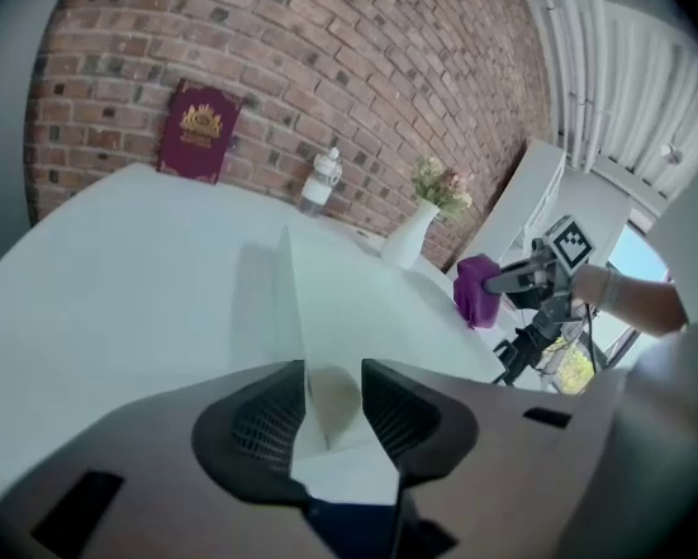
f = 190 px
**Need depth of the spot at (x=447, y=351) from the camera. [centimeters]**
The spot at (x=447, y=351) has a depth from the camera of 17.5 cm.

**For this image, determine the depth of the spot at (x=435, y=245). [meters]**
The camera sees the spot at (x=435, y=245) at a depth of 1.192 m.

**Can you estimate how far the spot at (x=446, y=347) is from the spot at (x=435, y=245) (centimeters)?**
The vector from the spot at (x=435, y=245) to the spot at (x=446, y=347) has a length of 114.9 cm.

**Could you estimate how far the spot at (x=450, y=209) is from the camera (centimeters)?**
From the viewpoint of this photo, the spot at (x=450, y=209) is 46.1 cm away.

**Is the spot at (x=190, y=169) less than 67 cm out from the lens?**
Yes.

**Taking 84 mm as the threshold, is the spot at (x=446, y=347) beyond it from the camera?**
Yes.

